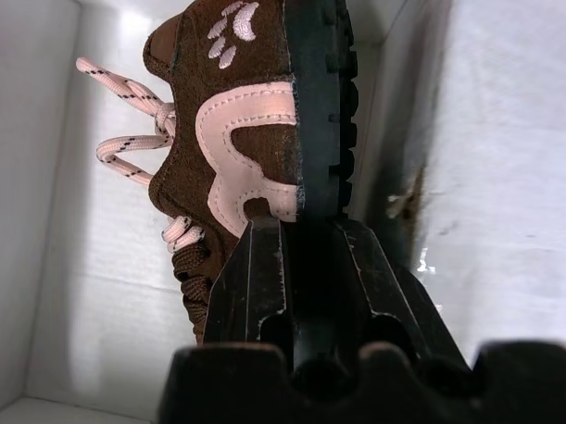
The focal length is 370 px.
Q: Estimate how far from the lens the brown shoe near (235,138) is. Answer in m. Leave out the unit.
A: 0.103
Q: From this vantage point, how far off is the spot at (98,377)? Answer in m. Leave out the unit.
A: 0.203
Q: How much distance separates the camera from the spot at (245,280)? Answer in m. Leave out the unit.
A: 0.069
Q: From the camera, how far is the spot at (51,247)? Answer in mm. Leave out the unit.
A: 207
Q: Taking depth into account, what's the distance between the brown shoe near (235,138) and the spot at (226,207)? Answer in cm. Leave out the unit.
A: 2.2
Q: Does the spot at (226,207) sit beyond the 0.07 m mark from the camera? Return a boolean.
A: True
